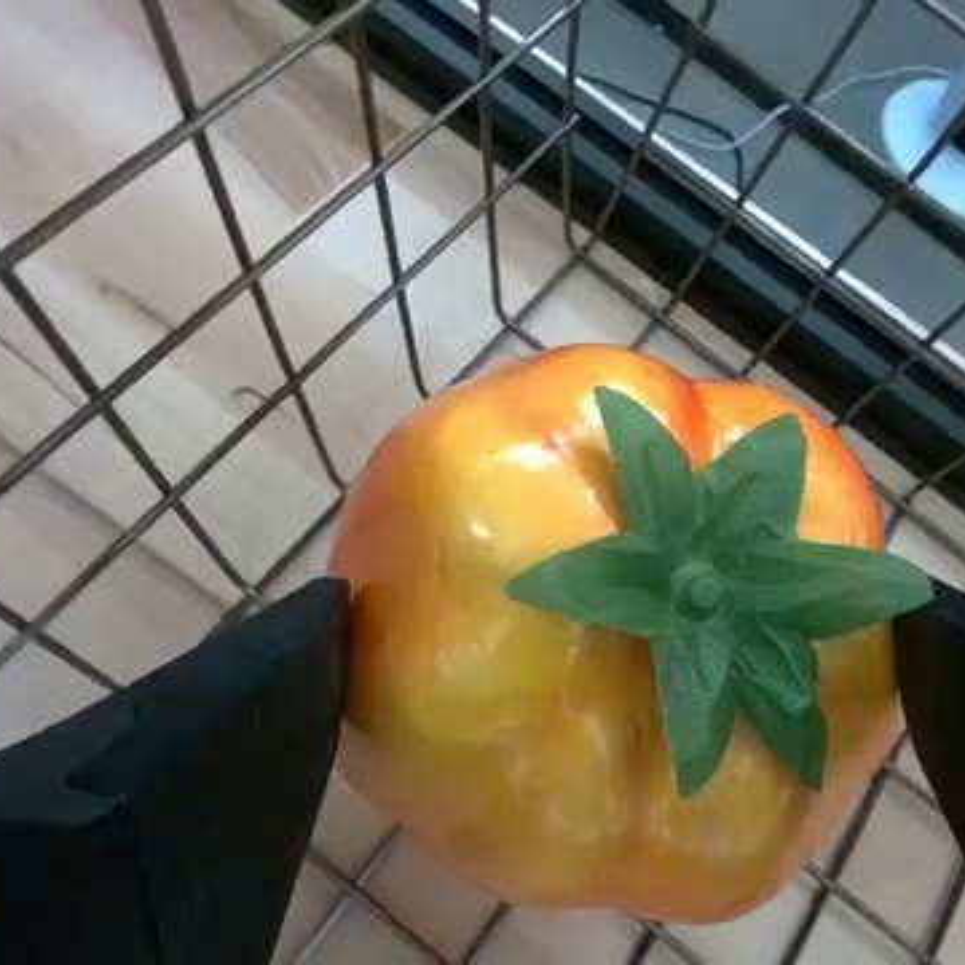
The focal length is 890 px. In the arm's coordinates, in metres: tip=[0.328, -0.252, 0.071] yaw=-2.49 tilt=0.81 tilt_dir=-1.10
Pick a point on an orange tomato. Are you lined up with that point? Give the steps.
Orange tomato: pixel (604, 641)
Where the gripper would land if it went straight down: (646, 628)
Offset right in the image ≈ -0.008 m
Offset up in the image ≈ -0.005 m
Image right, in the arm's axes = (cos(yaw), sin(yaw)) = (cos(-2.49), sin(-2.49)) = (-0.795, -0.606)
Image up, in the arm's axes = (-sin(yaw), cos(yaw)) = (0.606, -0.795)
Move = offset right × image right + offset up × image up = -0.008 × (-0.795, -0.606) + (-0.005) × (0.606, -0.795) = (0.003, 0.009) m
New position = tip + move = (0.328, -0.252) + (0.003, 0.009) = (0.331, -0.243) m
Length of the move = √(0.003² + 0.009²) = 0.009 m
Lined up (within 0.02 m)? 0.009 < 0.02, so yes
